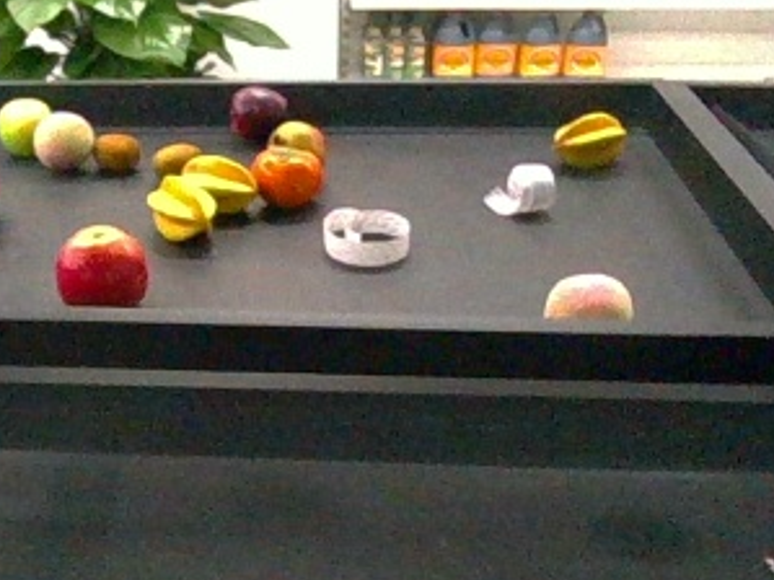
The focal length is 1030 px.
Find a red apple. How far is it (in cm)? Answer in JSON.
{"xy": [102, 267], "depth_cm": 101.9}
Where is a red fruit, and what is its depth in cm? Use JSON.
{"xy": [257, 110], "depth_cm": 143.4}
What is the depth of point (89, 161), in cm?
138.9
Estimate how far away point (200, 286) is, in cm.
110.8
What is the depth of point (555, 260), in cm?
114.5
